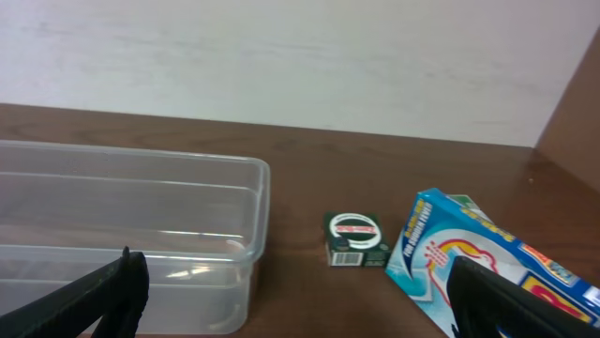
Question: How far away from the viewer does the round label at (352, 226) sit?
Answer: 338 mm

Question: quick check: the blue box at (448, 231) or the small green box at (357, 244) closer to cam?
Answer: The blue box

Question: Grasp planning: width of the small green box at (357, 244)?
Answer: 62 mm

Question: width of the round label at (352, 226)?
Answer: 55 mm

